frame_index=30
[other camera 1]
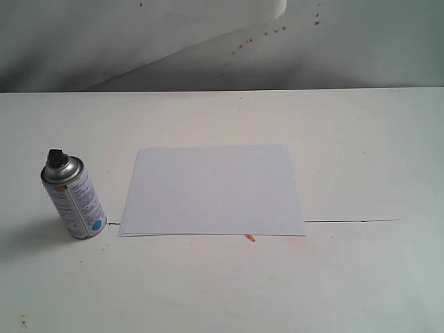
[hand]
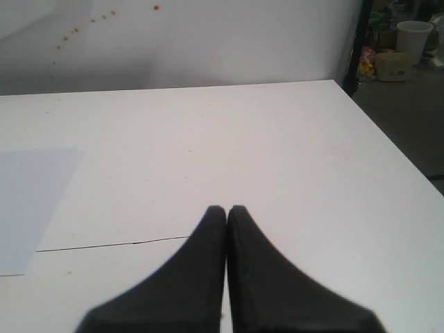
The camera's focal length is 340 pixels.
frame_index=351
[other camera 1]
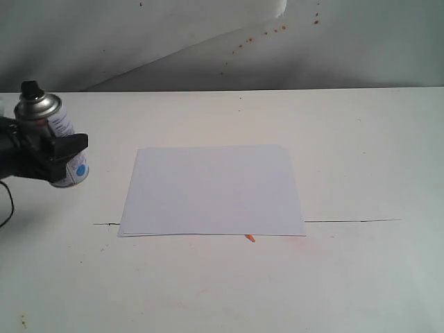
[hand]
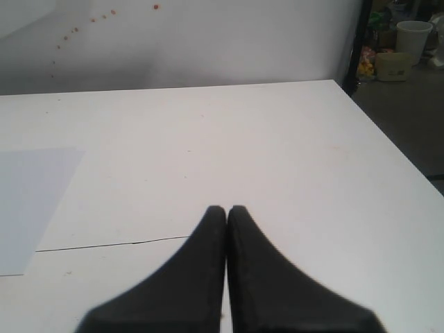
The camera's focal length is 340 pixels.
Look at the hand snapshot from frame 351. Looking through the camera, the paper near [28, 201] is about sixteen inches away.
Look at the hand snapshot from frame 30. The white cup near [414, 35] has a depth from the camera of one hundred nine inches.
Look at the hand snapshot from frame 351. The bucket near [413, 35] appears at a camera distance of one hundred nine inches.
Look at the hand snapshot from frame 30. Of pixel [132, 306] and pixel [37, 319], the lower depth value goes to pixel [132, 306].
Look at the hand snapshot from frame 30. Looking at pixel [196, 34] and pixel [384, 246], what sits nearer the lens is pixel [384, 246].
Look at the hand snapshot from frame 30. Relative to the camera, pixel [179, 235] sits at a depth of fourteen inches.
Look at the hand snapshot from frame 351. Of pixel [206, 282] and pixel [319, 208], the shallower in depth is pixel [206, 282].
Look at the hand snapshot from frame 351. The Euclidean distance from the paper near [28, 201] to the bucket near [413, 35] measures one hundred twenty-three inches.
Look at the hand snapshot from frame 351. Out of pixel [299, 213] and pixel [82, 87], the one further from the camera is pixel [82, 87].
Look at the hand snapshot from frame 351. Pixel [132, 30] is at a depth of twenty-seven inches.
